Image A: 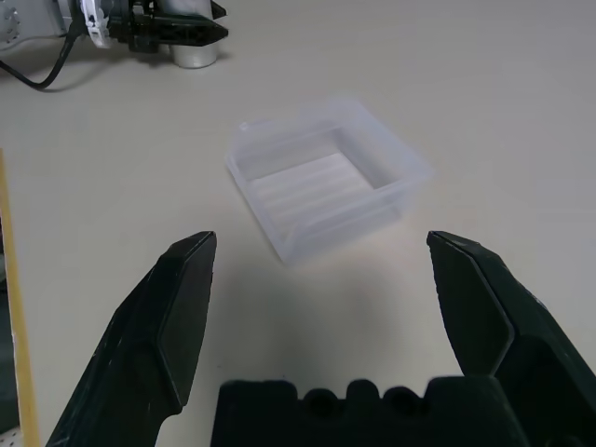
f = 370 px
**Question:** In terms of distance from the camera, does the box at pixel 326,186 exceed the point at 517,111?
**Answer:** no

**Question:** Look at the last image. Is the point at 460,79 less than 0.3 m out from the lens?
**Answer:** no

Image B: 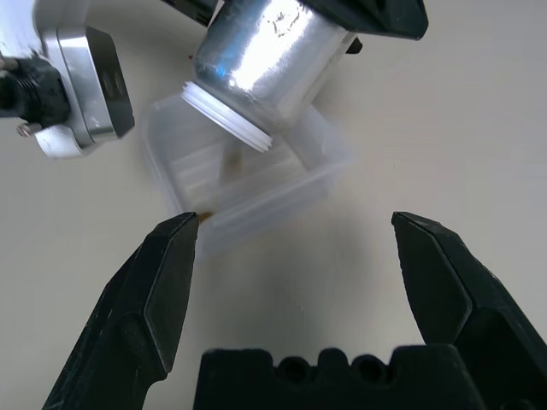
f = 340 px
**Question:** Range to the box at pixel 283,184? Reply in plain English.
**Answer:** As far as I can tell, the box at pixel 283,184 is 0.233 m from the camera.

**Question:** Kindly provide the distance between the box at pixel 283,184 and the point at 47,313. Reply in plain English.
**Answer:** The vector from the box at pixel 283,184 to the point at 47,313 has a length of 0.164 m.

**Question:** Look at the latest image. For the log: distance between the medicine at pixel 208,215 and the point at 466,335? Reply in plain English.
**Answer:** The actual distance between the medicine at pixel 208,215 and the point at 466,335 is close to 0.170 m.

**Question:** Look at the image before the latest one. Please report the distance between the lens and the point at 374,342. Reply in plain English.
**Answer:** The camera sees the point at 374,342 at a depth of 0.197 m.

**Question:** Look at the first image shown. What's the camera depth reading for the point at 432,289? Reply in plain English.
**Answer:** The camera sees the point at 432,289 at a depth of 0.218 m.

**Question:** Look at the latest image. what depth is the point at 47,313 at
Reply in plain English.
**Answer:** The estimated depth of the point at 47,313 from the camera is 0.195 m.

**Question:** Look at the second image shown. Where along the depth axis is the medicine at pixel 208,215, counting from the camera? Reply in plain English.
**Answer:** The medicine at pixel 208,215 appears at a camera distance of 0.224 m.

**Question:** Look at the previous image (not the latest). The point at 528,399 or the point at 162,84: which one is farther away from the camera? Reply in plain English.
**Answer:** Ranking the point at 528,399 and the point at 162,84 by depth, the farther comes out as the point at 162,84.

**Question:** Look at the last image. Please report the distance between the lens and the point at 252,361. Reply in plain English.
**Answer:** The picture puts the point at 252,361 at a depth of 0.061 m.

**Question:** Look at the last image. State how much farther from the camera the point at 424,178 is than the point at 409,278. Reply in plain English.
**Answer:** The depth gap between the point at 409,278 and the farther point at 424,178 is 0.120 m.

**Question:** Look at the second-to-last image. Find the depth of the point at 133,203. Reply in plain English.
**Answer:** In camera coordinates, the point at 133,203 has a depth of 0.268 m.

